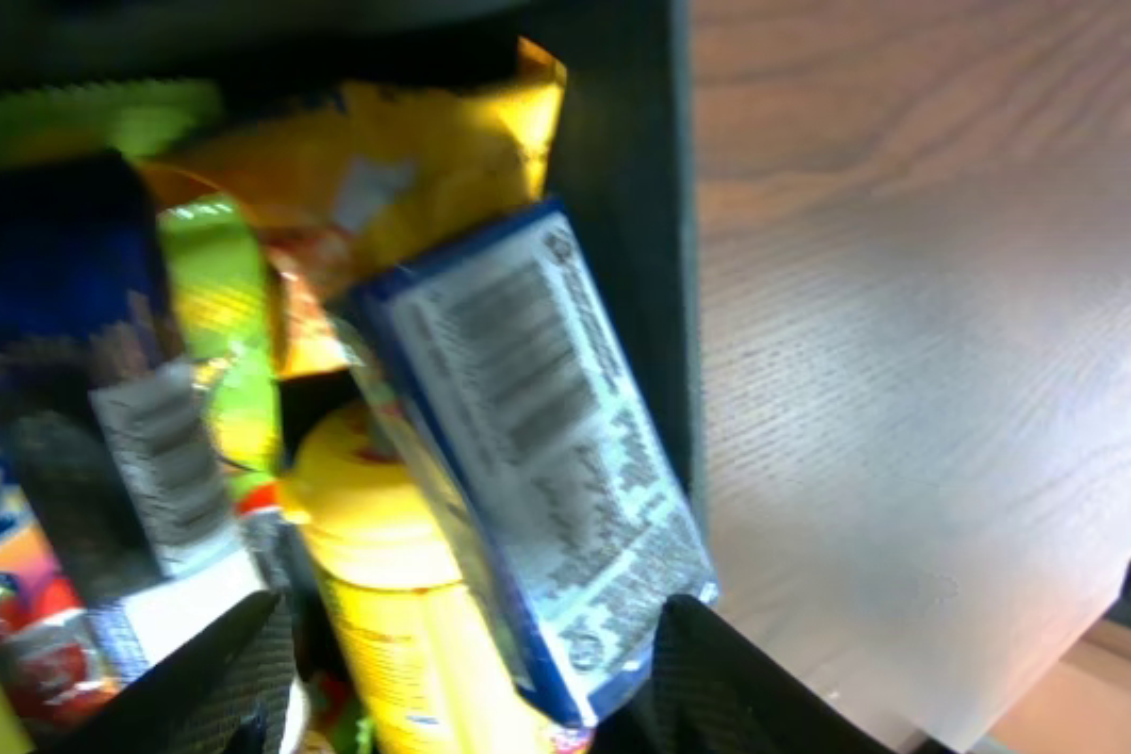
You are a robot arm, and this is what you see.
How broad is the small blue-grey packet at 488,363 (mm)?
38 mm
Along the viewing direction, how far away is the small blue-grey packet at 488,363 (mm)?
98 mm
